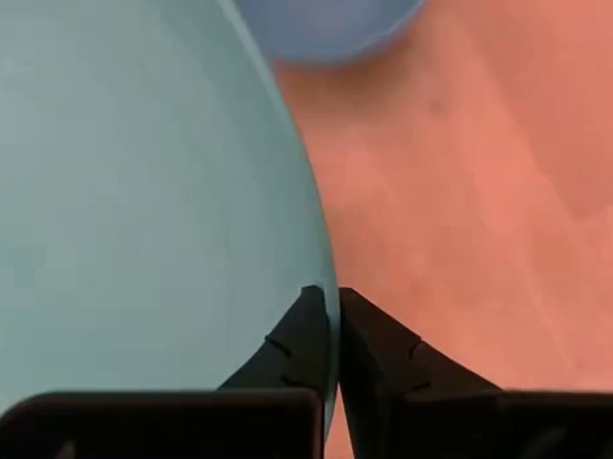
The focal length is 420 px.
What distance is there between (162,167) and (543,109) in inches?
10.34

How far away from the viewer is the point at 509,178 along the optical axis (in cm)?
28.8

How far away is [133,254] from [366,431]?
94mm

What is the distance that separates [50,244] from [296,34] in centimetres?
24.5

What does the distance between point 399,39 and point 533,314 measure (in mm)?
210

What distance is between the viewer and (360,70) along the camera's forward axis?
12.04 inches

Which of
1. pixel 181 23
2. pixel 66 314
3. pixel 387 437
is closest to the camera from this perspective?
pixel 387 437

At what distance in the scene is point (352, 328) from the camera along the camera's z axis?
3.16 inches

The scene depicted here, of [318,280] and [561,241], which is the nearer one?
[318,280]

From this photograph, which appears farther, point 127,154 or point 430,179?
point 430,179

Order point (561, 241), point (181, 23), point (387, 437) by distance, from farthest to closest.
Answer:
1. point (561, 241)
2. point (181, 23)
3. point (387, 437)

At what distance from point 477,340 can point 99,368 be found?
9.42 inches

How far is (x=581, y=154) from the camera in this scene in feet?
0.921

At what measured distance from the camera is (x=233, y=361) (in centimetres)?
13.4

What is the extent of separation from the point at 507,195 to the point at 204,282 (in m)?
0.231

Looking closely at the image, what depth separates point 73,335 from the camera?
14.1 centimetres

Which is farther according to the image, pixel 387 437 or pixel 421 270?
pixel 421 270

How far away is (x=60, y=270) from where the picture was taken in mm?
137

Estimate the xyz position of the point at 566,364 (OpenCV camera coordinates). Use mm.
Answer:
(169, 88, 279)

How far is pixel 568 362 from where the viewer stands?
27.9 centimetres

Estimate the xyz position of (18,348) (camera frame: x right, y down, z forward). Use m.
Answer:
(-0.103, 0.043, 0.144)

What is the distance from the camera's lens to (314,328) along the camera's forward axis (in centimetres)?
8.0

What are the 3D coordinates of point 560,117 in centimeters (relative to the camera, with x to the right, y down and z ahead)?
(16.6, -7.4, 28.3)
